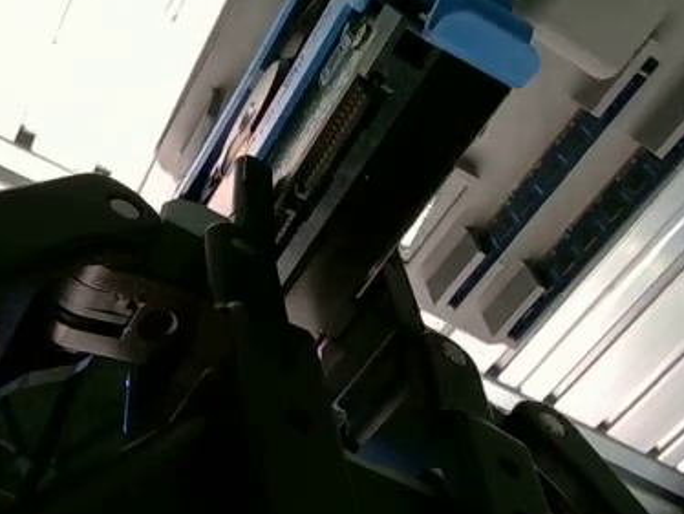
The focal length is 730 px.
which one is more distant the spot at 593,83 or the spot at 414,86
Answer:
the spot at 593,83
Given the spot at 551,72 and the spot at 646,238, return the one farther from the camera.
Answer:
the spot at 646,238
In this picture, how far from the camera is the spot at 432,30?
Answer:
about 11.8 centimeters
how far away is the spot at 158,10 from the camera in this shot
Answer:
about 31.6 centimeters
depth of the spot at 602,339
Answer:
about 41.4 centimeters
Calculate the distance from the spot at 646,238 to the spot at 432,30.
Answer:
about 30.4 centimeters
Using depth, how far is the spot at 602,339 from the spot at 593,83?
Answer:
about 15.0 centimeters
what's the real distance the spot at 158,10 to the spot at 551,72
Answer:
about 17.5 centimeters
